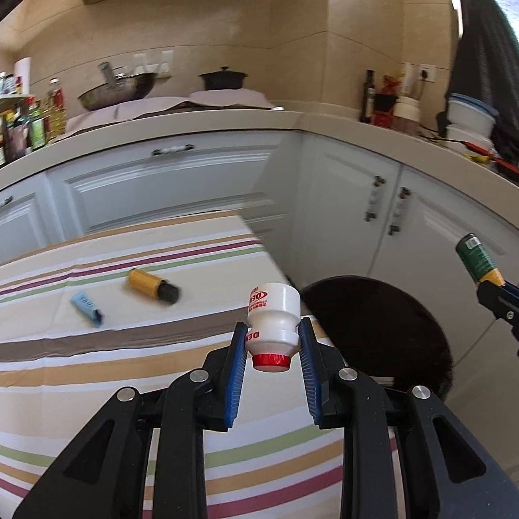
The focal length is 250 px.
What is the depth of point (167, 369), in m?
0.189
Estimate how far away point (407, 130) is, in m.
0.729
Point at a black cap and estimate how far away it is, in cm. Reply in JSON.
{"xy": [168, 292], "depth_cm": 24.6}
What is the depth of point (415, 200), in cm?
44.6
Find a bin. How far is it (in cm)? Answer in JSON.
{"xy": [381, 319], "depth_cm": 41.7}
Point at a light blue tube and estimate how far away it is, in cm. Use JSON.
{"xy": [88, 308], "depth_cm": 20.8}
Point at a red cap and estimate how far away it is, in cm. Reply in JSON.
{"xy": [272, 363], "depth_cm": 9.9}
